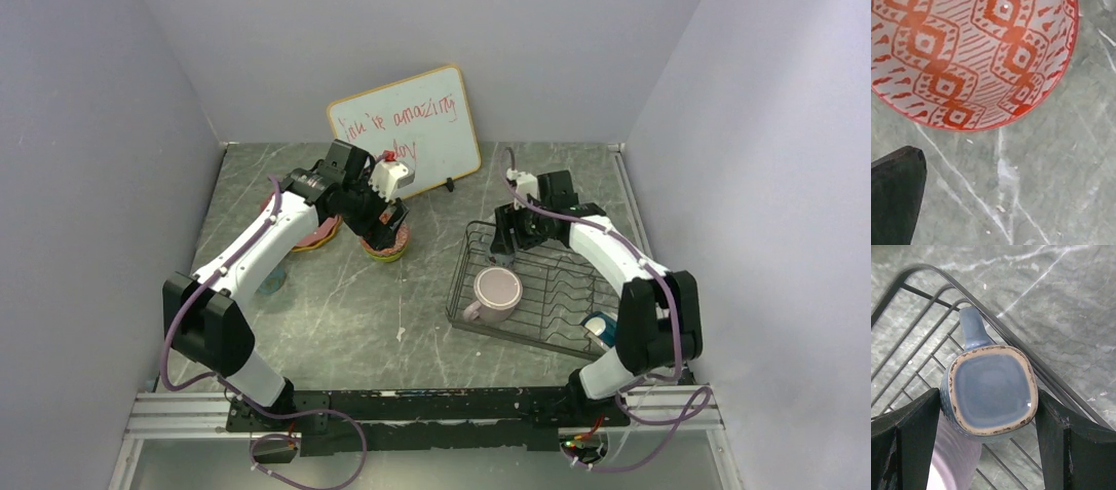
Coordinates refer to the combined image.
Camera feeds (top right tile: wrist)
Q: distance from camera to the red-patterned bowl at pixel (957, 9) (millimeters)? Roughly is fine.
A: 287 mm
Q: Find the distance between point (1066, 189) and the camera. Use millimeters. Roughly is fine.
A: 334 mm
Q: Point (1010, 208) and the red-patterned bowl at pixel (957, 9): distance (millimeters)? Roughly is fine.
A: 140 mm
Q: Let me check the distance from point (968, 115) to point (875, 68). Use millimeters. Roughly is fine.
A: 53 mm
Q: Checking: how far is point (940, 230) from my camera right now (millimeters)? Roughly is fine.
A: 354 mm
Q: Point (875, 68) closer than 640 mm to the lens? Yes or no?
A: Yes
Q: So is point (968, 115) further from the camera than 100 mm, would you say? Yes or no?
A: Yes
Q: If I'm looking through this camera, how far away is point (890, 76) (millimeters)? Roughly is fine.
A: 268 mm
